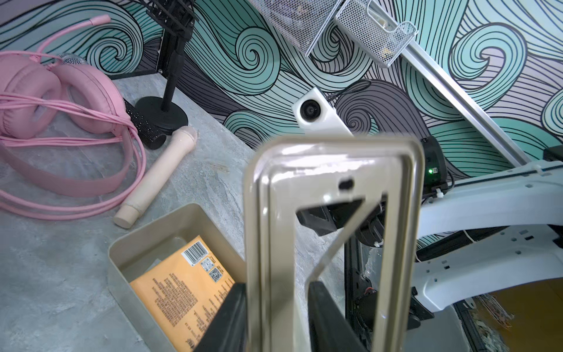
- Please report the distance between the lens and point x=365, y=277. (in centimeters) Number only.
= 52.3
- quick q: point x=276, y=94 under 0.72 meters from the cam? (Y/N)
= Y.
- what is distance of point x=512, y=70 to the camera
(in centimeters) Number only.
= 43.3
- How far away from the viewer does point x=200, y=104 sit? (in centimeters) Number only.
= 63.7
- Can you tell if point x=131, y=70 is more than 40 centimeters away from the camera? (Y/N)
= Y.
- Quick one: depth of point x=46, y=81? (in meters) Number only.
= 0.262
